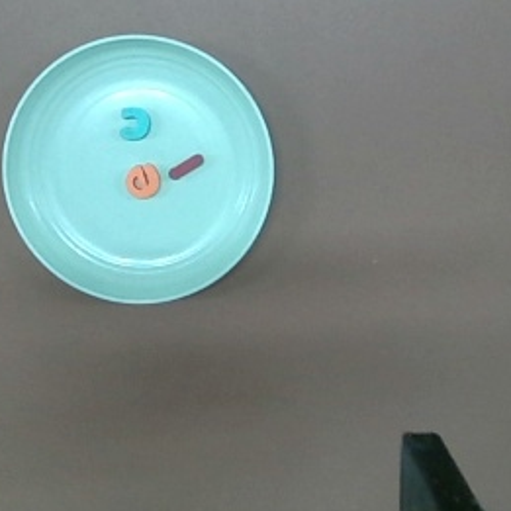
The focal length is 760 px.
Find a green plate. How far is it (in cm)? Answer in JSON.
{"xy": [65, 243], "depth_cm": 56.9}
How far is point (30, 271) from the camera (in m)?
0.585
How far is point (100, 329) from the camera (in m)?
0.590
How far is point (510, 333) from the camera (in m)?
0.591
